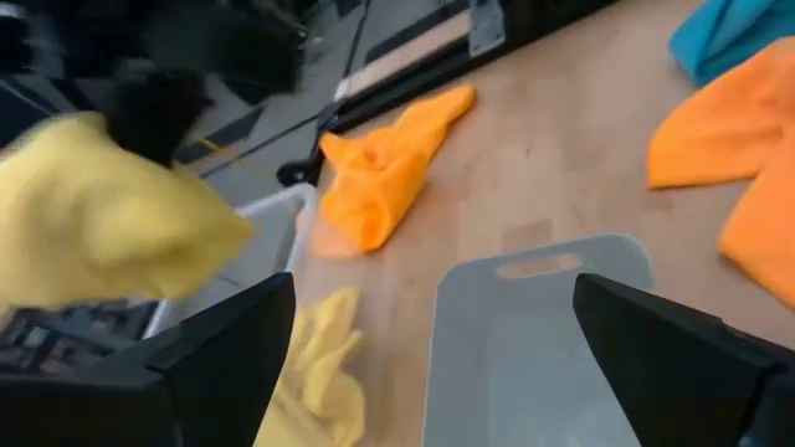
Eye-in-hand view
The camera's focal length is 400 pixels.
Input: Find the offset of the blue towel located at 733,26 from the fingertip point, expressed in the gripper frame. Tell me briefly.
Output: Go 261 millimetres right, 99 millimetres up and 267 millimetres forward.
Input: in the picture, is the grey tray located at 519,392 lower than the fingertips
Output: Yes.
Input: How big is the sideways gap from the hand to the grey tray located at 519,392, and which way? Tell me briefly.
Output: 81 millimetres right to line up with the grey tray located at 519,392.
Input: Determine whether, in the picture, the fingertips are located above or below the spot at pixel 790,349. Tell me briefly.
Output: In the picture, the fingertips are above the spot at pixel 790,349.
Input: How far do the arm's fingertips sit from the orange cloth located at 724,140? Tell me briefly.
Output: I'd put it at 320 millimetres.
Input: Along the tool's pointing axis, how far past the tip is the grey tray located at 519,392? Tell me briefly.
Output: Approx. 149 millimetres.
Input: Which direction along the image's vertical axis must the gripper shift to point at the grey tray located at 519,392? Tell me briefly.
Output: The answer is down.
